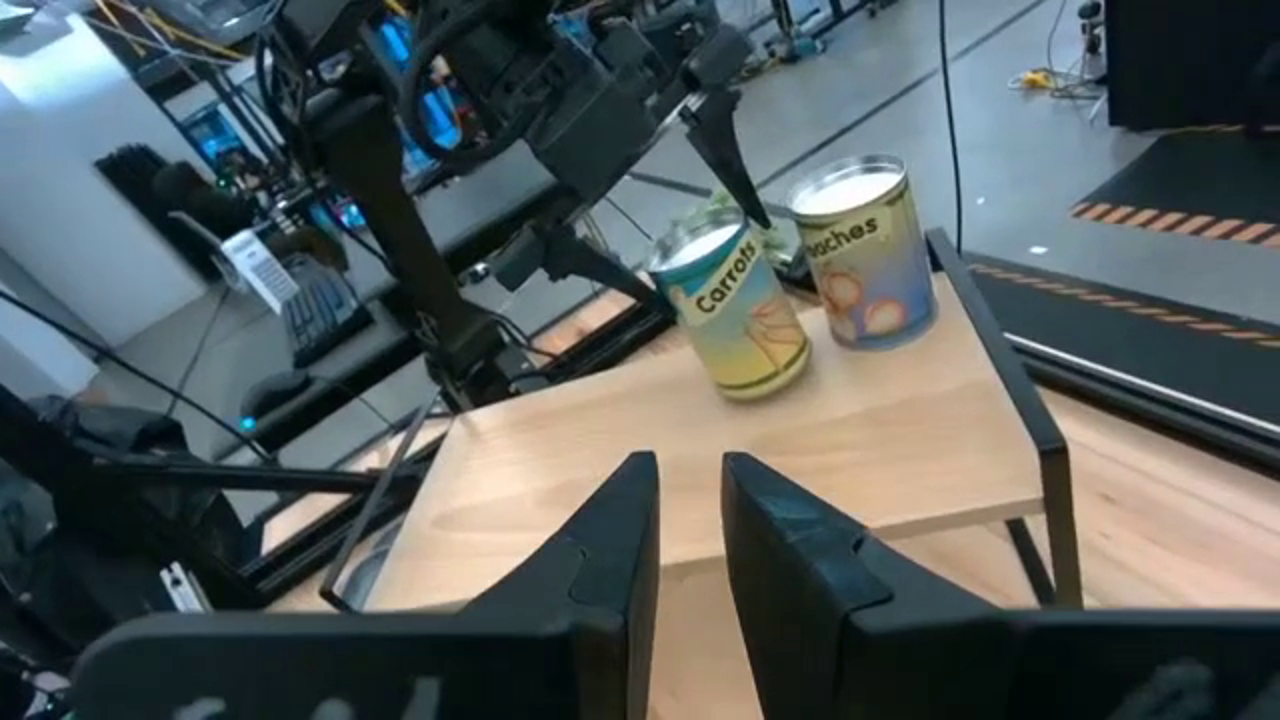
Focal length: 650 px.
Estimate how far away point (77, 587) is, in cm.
119.0
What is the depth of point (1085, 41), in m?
2.697
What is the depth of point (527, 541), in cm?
40.1
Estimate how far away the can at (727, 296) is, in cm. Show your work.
True span ≈ 11.9 cm
Edge pixels: (683, 220), (781, 387)
Span in pixels = √((781 - 683)² + (387 - 220)²) = 194 px
Distance = focal length · true span / span in pixels = 650 · 11.9 / 194 = 39.9 cm
